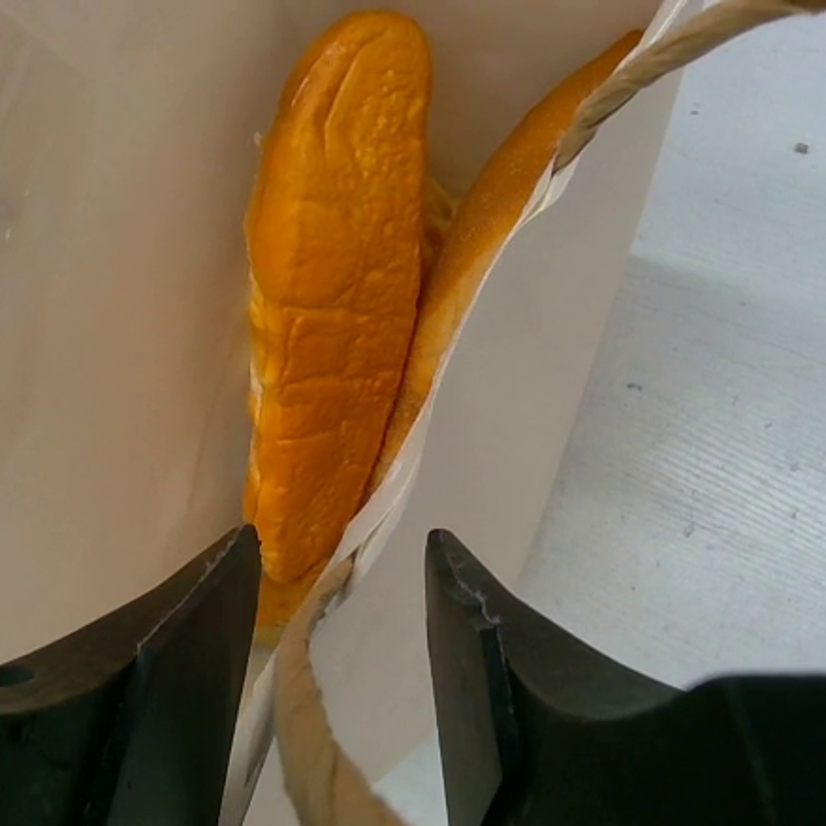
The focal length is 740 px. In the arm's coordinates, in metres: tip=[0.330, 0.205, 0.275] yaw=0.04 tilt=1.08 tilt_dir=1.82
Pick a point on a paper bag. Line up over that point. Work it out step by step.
Paper bag: at (8, 349)
Spot straight below the gripper: (540, 566)
Offset right in the image ≈ -0.105 m
Offset up in the image ≈ 0.055 m
Image right, in the arm's axes = (cos(yaw), sin(yaw)) = (cos(0.04), sin(0.04)) = (0.999, 0.040)
Image up, in the arm's axes = (-sin(yaw), cos(yaw)) = (-0.040, 0.999)
Move = offset right × image right + offset up × image up = -0.105 × (0.999, 0.040) + 0.055 × (-0.040, 0.999) = (-0.107, 0.051) m
Goal = tip + move = (0.330, 0.205) + (-0.107, 0.051) = (0.223, 0.256) m
Distance to move = √((-0.107)² + 0.051²) = 0.119 m
Lined up to begin with (within 0.02 m)? 0.119 ≥ 0.02, so no
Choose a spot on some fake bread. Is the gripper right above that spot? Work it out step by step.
Fake bread: at (335, 221)
Spot straight below the gripper: (540, 566)
Offset right in the image ≈ -0.036 m
Offset up in the image ≈ 0.113 m
Image right, in the arm's axes = (cos(yaw), sin(yaw)) = (cos(0.04), sin(0.04)) = (0.999, 0.040)
Image up, in the arm's axes = (-sin(yaw), cos(yaw)) = (-0.040, 0.999)
Move = offset right × image right + offset up × image up = -0.036 × (0.999, 0.040) + 0.113 × (-0.040, 0.999) = (-0.040, 0.111) m
Goal = tip + move = (0.330, 0.205) + (-0.040, 0.111) = (0.290, 0.316) m
Distance to move = √((-0.040)² + 0.111²) = 0.118 m
Lined up (within 0.02 m)? 0.118 ≥ 0.02, so no
